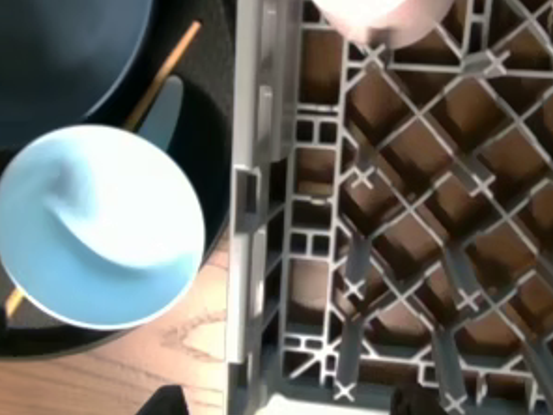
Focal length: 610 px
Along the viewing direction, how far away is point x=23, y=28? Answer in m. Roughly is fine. I'd estimate 0.38 m.
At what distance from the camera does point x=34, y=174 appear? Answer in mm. Close to 355 mm.
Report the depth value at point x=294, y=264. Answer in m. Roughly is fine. Around 0.38 m.
